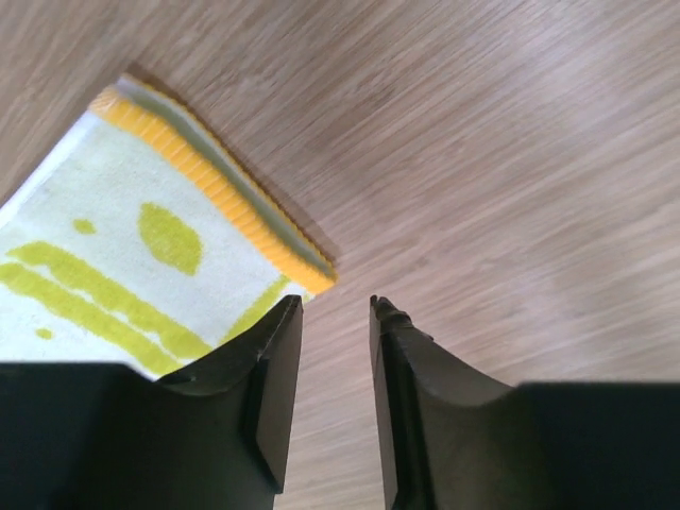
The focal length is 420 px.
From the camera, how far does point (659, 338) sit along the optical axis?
20.6 centimetres

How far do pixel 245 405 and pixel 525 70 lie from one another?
0.456ft

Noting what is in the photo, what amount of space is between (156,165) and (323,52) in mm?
81

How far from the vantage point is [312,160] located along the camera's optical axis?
0.556ft

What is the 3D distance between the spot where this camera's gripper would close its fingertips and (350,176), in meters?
0.055

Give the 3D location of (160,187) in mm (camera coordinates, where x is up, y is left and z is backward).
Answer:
(29, 77, -176)

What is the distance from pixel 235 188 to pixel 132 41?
2.50 inches

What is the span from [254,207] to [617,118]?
14.4 centimetres

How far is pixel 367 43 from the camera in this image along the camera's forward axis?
0.141 metres

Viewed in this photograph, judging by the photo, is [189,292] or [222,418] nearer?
[222,418]

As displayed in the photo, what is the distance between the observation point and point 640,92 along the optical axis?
142 mm

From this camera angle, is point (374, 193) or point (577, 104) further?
point (374, 193)

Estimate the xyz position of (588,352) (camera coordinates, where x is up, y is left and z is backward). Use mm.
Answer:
(-51, -130, -217)

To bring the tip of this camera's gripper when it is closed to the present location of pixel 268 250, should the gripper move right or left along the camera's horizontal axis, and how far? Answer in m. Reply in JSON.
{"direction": "left", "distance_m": 0.030}

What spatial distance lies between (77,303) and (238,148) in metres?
0.144

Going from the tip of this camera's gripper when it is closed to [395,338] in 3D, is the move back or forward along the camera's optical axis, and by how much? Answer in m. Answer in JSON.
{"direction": "back", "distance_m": 0.049}

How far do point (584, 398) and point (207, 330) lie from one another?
225 millimetres

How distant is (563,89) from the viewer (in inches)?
5.65

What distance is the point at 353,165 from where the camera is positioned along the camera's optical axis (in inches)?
6.64

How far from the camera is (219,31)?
0.144 meters

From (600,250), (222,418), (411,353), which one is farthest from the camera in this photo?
(600,250)

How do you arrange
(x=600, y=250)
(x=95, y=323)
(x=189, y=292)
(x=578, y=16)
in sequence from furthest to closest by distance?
(x=95, y=323) > (x=189, y=292) > (x=600, y=250) > (x=578, y=16)

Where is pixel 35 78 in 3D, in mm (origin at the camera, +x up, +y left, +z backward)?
(69, 119, -160)

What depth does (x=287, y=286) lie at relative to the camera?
199mm

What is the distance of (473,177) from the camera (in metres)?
0.167

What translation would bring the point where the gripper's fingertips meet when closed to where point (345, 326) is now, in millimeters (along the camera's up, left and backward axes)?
(-21, -5, -76)

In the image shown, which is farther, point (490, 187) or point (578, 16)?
point (490, 187)
